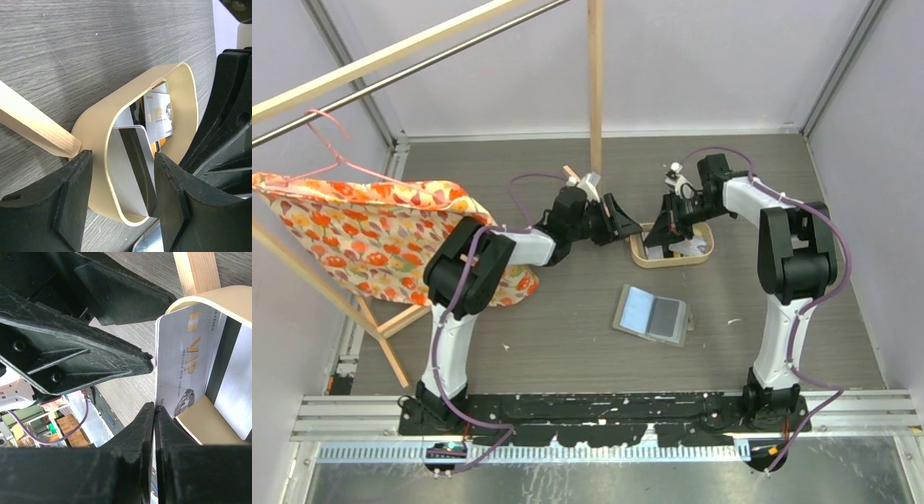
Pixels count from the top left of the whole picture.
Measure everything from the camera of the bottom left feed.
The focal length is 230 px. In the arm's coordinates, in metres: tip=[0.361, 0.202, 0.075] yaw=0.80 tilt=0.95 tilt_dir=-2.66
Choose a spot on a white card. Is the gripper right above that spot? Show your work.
White card: at (183, 362)
Where the gripper would land: (182, 393)
Offset right in the image ≈ 0.003 m
Offset up in the image ≈ 0.030 m
Image right, in the arm's axes = (cos(yaw), sin(yaw)) = (cos(0.80), sin(0.80)) = (0.697, 0.717)
Image up, in the arm's axes = (-sin(yaw), cos(yaw)) = (-0.717, 0.697)
Move = offset right · image right + offset up · image up = 0.003 · (0.697, 0.717) + 0.030 · (-0.717, 0.697) = (-0.019, 0.023) m
Goal = tip + move = (0.361, 0.202) + (-0.019, 0.023) = (0.342, 0.225) m
Length of the move = √((-0.019)² + 0.023²) = 0.030 m
Lined up (within 0.02 m)? 0.030 ≥ 0.02, so no
